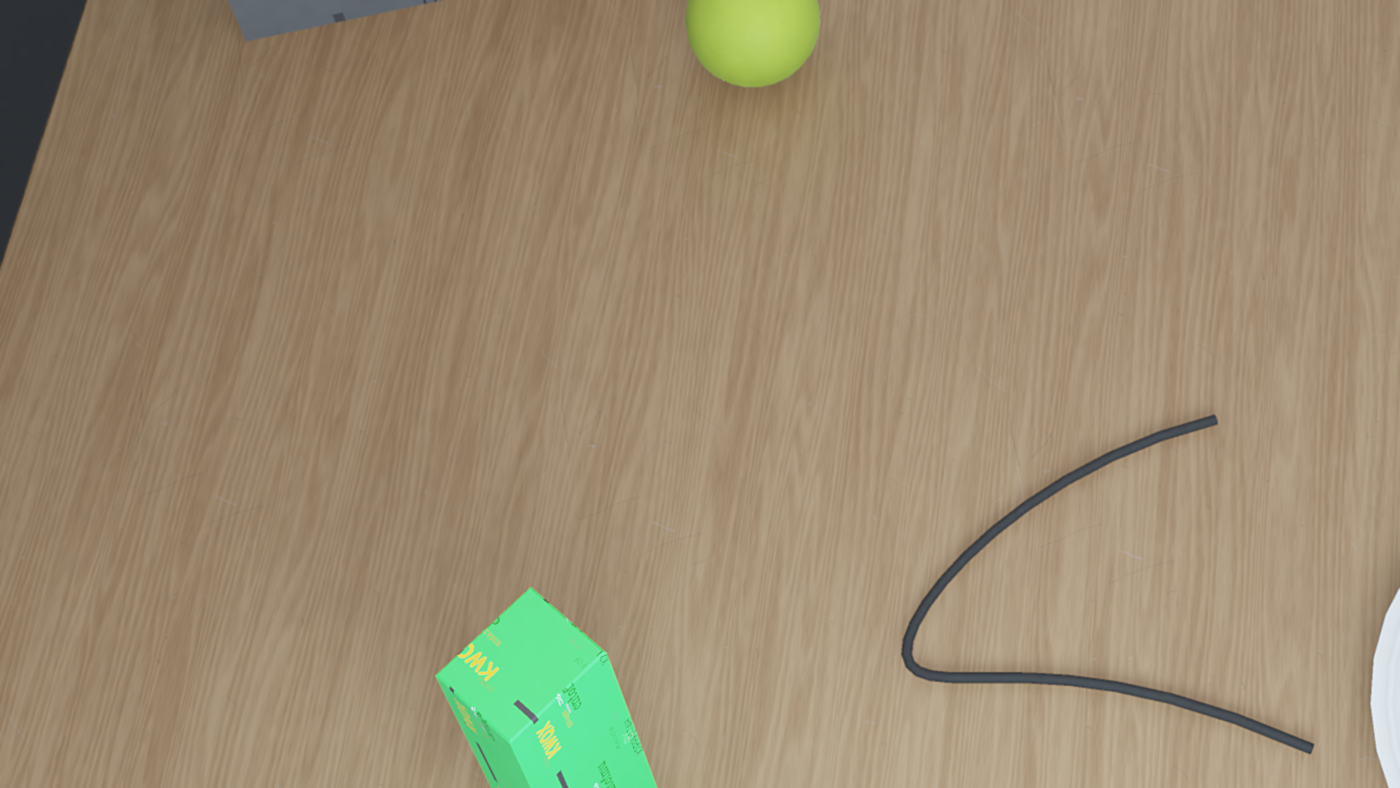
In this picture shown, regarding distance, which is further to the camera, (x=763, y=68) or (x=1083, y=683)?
(x=763, y=68)

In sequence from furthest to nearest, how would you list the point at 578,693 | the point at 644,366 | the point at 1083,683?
the point at 644,366
the point at 1083,683
the point at 578,693

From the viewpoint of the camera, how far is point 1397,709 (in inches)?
43.47

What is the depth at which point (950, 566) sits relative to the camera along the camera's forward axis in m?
1.179

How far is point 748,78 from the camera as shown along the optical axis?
4.282 ft

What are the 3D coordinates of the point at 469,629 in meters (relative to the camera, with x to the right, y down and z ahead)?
(-0.100, 0.102, 1.200)

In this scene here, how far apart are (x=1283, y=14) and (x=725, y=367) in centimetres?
31.9

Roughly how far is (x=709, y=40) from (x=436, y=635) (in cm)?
31.0

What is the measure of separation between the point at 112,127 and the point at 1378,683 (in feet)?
2.198

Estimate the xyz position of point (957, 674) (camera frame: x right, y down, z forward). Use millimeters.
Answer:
(107, 116, 1151)

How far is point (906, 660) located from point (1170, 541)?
124 mm

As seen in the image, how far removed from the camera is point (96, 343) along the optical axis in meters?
1.308

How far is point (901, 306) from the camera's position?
1.256m

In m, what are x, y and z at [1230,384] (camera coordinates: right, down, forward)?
(0.231, -0.004, 1.211)

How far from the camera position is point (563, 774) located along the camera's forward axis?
1.003 meters

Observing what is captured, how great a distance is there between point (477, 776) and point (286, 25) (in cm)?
42.7

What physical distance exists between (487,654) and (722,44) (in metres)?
0.415

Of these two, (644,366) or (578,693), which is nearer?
(578,693)

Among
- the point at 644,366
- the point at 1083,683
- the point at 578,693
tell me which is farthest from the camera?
the point at 644,366

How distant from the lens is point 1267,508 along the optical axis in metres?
1.177

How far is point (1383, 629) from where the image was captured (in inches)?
44.13

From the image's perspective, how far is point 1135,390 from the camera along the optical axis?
3.989ft

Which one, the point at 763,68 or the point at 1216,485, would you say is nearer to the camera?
the point at 1216,485
